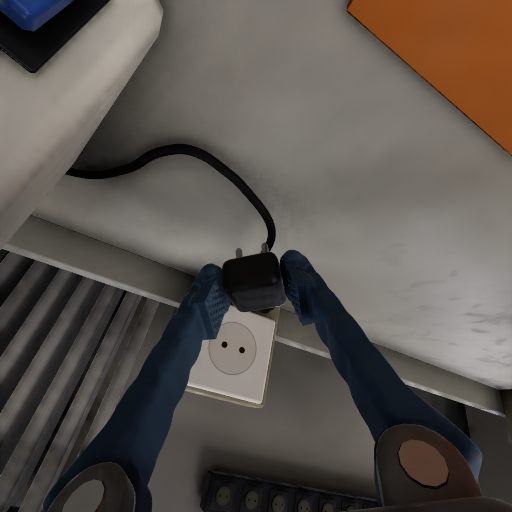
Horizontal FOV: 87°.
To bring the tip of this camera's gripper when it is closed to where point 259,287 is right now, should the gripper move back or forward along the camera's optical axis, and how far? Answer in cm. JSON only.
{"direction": "back", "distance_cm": 1.9}

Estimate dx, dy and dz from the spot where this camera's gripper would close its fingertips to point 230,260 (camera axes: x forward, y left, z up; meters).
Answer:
(-0.009, 0.015, 0.013)

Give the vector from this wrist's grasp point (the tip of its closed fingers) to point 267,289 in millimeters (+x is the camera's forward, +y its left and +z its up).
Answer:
(-17, -8, -4)

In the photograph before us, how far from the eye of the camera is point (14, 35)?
0.246 ft

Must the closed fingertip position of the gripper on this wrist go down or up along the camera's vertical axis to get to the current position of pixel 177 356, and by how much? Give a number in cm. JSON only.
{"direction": "down", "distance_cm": 2.6}

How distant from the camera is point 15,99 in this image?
77mm

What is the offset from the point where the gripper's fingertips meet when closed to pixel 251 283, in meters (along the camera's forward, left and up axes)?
(-0.020, 0.002, 0.000)

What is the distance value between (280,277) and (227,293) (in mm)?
33

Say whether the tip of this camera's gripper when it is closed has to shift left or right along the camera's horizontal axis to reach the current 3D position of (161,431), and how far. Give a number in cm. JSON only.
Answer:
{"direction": "left", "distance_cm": 3.2}

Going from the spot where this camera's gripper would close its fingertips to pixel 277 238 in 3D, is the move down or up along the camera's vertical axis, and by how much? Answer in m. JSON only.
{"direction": "up", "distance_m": 0.031}

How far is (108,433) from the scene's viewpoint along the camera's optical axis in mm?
80

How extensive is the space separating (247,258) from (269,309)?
0.053 meters

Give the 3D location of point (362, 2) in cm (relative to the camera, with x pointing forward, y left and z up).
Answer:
(9.8, -3.9, 9.2)

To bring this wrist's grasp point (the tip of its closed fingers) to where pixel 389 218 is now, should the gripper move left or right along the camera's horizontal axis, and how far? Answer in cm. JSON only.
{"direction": "right", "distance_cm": 9.5}

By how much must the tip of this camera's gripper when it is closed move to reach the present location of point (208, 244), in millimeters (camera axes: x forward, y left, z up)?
(90, 46, 27)

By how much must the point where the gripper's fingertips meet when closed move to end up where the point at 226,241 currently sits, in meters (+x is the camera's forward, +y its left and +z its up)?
(0.079, 0.027, 0.030)

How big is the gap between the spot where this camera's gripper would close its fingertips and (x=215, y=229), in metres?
0.085

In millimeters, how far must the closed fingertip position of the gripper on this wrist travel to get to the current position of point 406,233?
118

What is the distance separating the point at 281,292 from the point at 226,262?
0.039 metres

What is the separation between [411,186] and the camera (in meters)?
0.163
